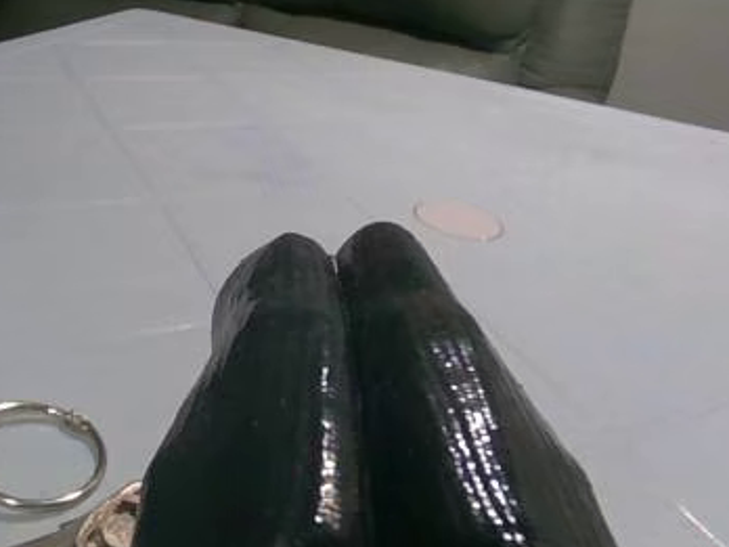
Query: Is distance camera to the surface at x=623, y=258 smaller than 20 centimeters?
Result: no
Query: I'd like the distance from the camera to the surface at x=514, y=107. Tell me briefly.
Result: It's roughly 74.6 centimeters from the lens.
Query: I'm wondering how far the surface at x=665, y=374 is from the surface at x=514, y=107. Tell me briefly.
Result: Best guess: 42.3 centimeters.
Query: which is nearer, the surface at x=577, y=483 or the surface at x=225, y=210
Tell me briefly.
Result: The surface at x=577, y=483, by the look of it.
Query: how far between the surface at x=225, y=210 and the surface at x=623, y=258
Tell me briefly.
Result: approx 21.1 centimeters
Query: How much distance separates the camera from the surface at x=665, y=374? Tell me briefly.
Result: It's roughly 36.5 centimeters from the lens.
